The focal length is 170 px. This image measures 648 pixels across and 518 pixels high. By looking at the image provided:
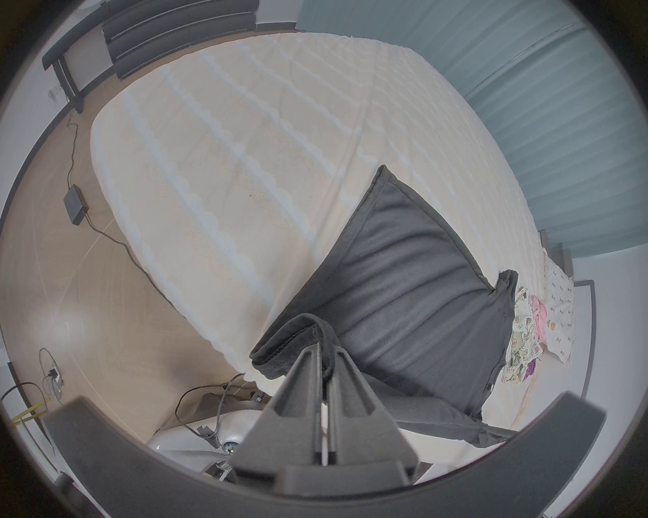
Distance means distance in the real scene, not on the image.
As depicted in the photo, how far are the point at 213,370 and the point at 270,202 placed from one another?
615 mm

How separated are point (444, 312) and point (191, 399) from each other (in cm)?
80.5

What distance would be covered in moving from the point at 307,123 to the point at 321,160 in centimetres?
7.0

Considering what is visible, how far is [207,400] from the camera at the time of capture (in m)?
0.379

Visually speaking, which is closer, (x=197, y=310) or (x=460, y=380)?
(x=197, y=310)

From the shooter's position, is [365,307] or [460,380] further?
[460,380]

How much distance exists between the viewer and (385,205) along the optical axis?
223mm

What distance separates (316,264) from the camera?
188mm

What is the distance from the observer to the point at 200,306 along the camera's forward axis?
0.149 m

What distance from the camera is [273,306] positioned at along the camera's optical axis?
169mm

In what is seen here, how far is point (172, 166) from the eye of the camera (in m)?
0.147

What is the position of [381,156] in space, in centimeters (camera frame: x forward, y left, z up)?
(24.5, -9.2, 16.1)

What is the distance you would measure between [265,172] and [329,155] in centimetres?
9.1

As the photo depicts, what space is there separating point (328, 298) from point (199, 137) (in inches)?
9.88

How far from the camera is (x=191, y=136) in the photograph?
0.157 meters

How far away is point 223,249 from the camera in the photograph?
0.160 meters

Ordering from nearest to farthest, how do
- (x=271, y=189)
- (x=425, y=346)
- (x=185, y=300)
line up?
(x=185, y=300)
(x=271, y=189)
(x=425, y=346)

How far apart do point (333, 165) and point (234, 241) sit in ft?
0.511

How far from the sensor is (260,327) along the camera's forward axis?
0.163m

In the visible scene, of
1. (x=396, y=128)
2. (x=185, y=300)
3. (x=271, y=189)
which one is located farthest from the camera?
(x=396, y=128)

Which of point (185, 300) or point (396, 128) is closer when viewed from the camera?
point (185, 300)

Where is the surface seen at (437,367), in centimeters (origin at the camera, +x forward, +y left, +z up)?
(23.2, -19.1, -18.1)

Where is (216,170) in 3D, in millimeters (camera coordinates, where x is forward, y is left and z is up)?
(165, 119, 99)
